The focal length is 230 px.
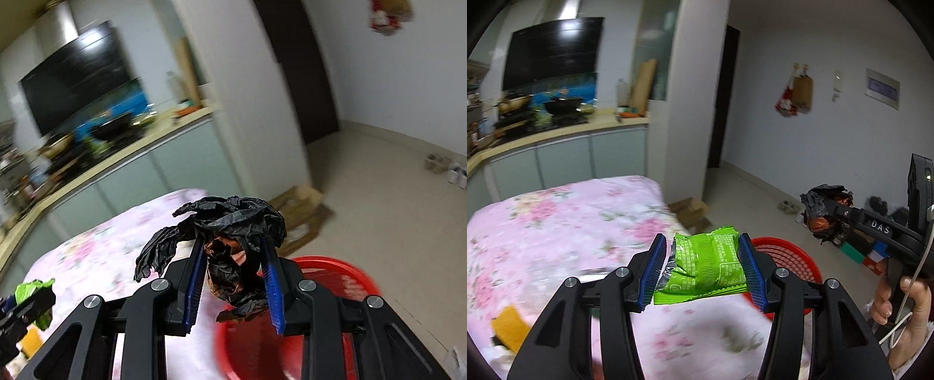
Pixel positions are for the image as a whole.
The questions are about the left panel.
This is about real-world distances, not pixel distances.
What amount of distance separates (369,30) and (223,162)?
155.7 centimetres

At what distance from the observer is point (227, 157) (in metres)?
1.295

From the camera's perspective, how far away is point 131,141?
1.196 m

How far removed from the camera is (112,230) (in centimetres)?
54.2

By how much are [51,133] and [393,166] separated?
8.442 feet

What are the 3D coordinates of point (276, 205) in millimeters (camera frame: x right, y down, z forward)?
(221, 79, 1152)

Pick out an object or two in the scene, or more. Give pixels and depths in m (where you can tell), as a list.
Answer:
- green wrapper (32,288)
- crumpled black plastic bag (235,237): 0.113 m
- red basket (269,358)

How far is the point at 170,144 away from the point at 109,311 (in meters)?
1.166

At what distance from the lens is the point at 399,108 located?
1.384 meters

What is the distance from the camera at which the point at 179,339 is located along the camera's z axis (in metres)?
0.233

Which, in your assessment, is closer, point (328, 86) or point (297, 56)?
point (297, 56)

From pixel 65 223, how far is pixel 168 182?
0.720 meters

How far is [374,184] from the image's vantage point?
130.5 cm

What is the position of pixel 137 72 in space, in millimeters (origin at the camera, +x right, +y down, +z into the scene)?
(-707, -859, 1401)

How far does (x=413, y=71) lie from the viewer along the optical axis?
42.22 inches

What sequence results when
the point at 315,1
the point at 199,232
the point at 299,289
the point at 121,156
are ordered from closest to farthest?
the point at 299,289 < the point at 199,232 < the point at 121,156 < the point at 315,1

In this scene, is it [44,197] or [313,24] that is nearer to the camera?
[44,197]

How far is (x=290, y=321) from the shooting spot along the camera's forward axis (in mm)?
63
